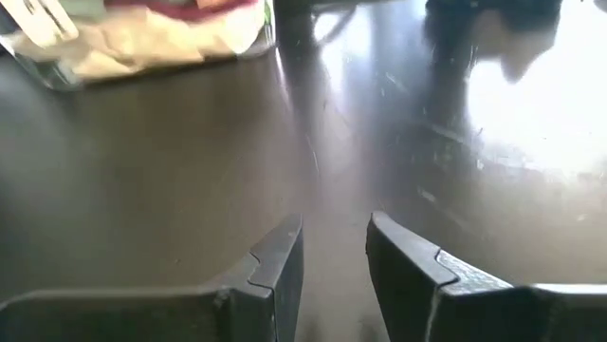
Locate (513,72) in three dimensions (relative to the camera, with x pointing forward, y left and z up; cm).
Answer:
(24.9, -16.7, 8.1)

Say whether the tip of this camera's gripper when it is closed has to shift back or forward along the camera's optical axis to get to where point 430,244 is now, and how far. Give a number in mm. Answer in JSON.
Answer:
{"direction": "back", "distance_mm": 31}

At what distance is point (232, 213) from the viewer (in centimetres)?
16.7

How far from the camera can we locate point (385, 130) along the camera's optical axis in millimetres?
207

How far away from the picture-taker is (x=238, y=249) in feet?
0.493

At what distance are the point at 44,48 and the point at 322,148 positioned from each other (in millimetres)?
247

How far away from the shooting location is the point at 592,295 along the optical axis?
3.5cm

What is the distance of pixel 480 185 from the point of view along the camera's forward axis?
0.548 ft

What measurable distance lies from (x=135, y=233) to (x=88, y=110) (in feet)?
0.524

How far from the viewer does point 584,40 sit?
0.279 m

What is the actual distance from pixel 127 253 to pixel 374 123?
6.57 inches

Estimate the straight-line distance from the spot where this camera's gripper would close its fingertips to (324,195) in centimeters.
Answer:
6.2

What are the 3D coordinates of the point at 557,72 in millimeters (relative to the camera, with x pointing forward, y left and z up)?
(244, -199, 79)

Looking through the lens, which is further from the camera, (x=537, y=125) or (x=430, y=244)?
(x=537, y=125)

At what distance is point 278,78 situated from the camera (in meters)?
0.272

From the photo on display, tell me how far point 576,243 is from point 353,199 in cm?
10.3

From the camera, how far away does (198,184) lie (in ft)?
0.605

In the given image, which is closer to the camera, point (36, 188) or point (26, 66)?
point (36, 188)

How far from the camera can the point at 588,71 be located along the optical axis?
0.241 metres

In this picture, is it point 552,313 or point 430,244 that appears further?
point 430,244

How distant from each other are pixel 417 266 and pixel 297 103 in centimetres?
19.2

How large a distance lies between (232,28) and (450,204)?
24.2cm

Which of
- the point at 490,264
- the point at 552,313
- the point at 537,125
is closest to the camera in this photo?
the point at 552,313

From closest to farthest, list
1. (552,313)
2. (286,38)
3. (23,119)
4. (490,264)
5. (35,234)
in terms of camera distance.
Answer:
(552,313), (490,264), (35,234), (23,119), (286,38)

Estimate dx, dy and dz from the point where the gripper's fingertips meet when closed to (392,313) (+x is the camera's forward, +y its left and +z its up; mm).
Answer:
(-27, -12, -19)

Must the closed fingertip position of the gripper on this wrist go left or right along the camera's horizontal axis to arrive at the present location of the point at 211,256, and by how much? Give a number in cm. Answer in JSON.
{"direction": "left", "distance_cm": 5.8}

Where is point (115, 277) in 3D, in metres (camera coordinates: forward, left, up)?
(0.144, 0.091, -0.050)
